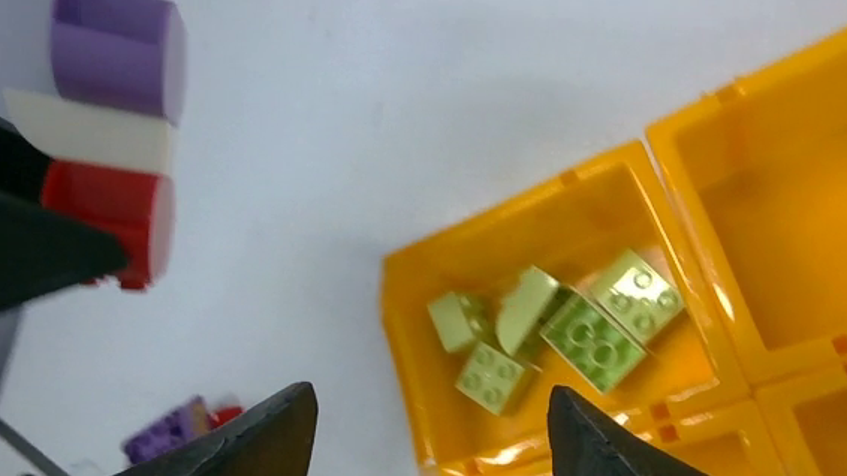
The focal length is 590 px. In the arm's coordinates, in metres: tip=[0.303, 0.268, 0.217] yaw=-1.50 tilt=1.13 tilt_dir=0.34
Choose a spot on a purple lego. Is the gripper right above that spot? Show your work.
Purple lego: pixel (117, 38)
Where the gripper would land: (619, 418)
Gap right in the picture ≈ -0.088 m
Gap up in the picture ≈ 0.110 m
Picture right, in the arm's axes = (cos(yaw), sin(yaw)) = (cos(-1.50), sin(-1.50)) = (0.071, -0.997)
Picture up, in the arm's axes = (-sin(yaw), cos(yaw)) = (0.997, 0.071)
Move = gap right × picture right + gap up × picture up = -0.088 × (0.071, -0.997) + 0.110 × (0.997, 0.071) = (0.103, 0.096) m
Target = tip + move = (0.303, 0.268) + (0.103, 0.096) = (0.406, 0.364) m
Length of the move = √(0.103² + 0.096²) = 0.141 m
Lined up (within 0.02 m)? 0.141 ≥ 0.02, so no
